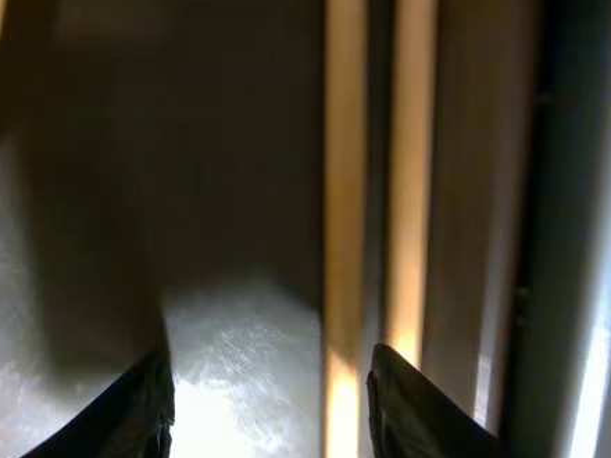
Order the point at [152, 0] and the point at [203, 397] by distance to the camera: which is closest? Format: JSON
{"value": "point at [152, 0]"}
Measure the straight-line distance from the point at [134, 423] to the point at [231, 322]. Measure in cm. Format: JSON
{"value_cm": 3.5}
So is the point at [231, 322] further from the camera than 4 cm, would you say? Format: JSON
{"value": true}
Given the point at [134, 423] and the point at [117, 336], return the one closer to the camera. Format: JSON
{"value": "point at [134, 423]"}
